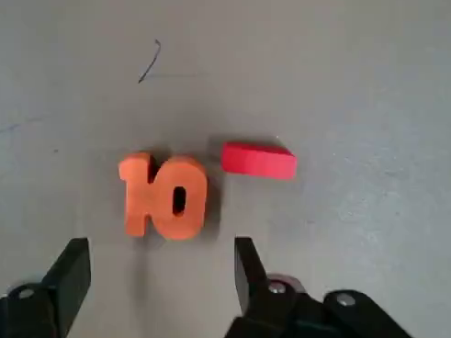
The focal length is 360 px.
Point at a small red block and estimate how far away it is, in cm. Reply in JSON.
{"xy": [259, 163], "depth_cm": 15.4}
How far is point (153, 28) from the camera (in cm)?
15.8
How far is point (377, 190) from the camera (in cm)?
16.4
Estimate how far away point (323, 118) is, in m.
0.161
